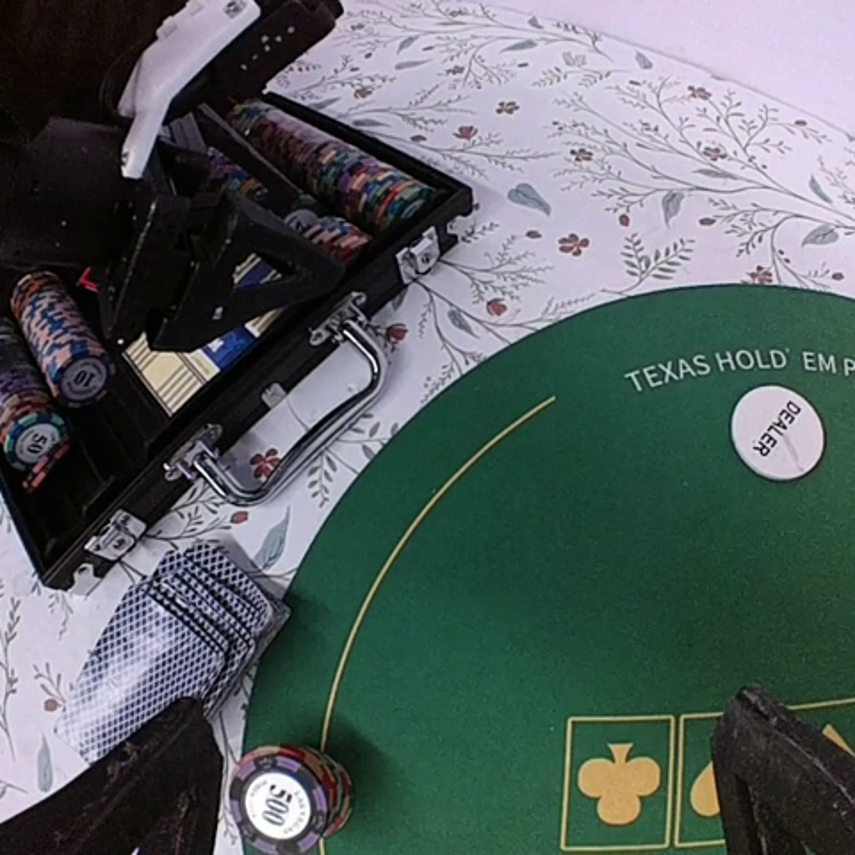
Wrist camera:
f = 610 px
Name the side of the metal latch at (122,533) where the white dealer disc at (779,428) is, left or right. Right.
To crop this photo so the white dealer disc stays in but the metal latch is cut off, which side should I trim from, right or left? Left.
